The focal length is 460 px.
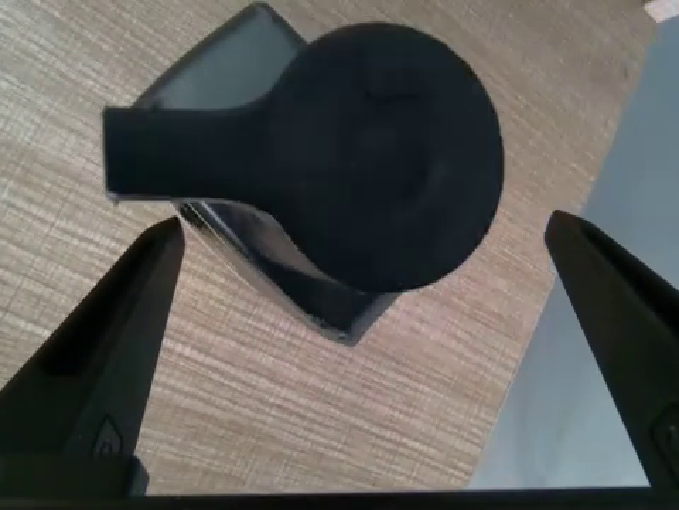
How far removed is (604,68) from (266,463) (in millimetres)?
260

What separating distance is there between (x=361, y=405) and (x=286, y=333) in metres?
0.05

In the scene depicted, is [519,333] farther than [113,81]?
Yes

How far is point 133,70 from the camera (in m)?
0.16

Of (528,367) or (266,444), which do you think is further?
(528,367)

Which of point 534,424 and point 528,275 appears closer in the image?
point 528,275

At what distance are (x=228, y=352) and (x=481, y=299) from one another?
12.4cm

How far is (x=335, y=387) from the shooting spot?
198 millimetres

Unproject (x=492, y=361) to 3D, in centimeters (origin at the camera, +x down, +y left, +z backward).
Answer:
(5.4, -7.7, -23.4)

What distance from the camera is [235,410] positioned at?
0.597 ft

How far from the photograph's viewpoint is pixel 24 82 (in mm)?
148

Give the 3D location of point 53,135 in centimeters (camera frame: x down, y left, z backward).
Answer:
(-4.1, 9.7, -15.2)

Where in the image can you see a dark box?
[224,78]

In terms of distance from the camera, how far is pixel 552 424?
1233 mm

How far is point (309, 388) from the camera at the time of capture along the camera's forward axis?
0.19 metres

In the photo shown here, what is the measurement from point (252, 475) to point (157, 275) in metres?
0.12

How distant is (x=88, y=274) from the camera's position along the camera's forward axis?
15.8 centimetres

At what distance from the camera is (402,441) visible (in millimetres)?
215
